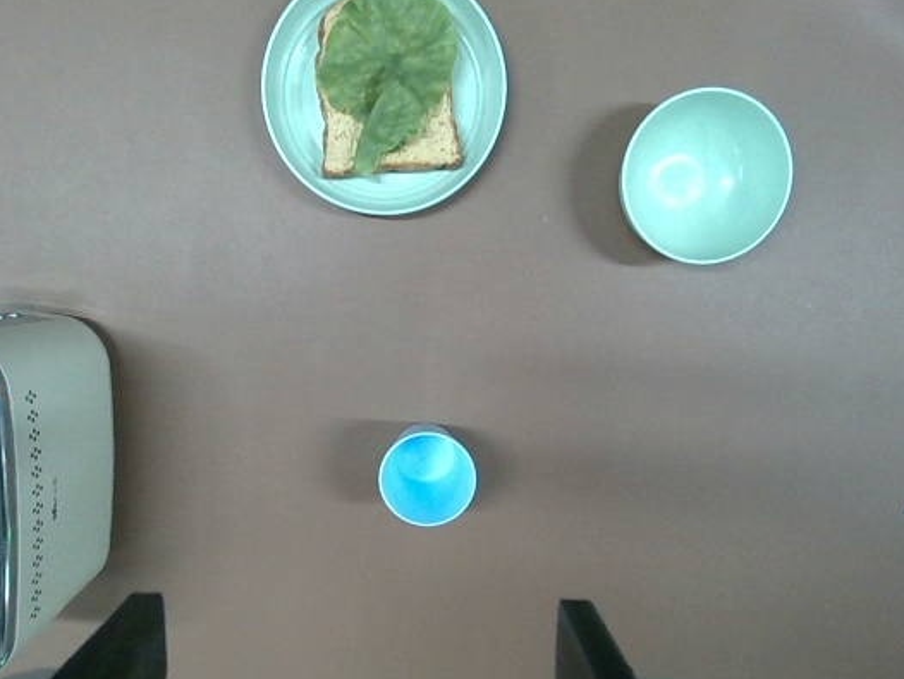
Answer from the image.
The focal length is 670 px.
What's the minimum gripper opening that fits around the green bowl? 13.2 centimetres.
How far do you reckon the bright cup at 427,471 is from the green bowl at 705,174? 34.9 centimetres.
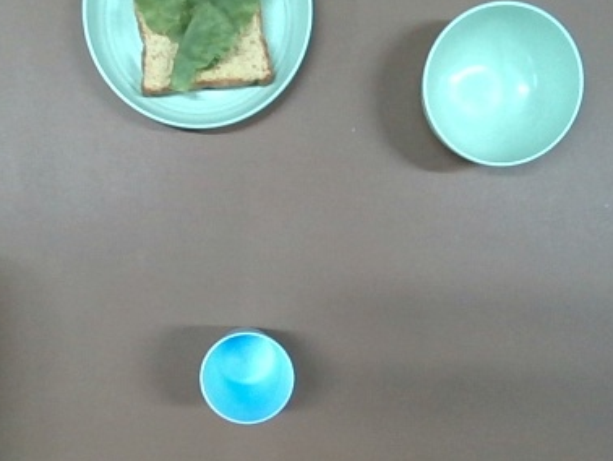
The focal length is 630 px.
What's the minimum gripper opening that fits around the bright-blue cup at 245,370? 8.2 centimetres.
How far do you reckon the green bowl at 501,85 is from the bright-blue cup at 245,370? 34.8 centimetres.
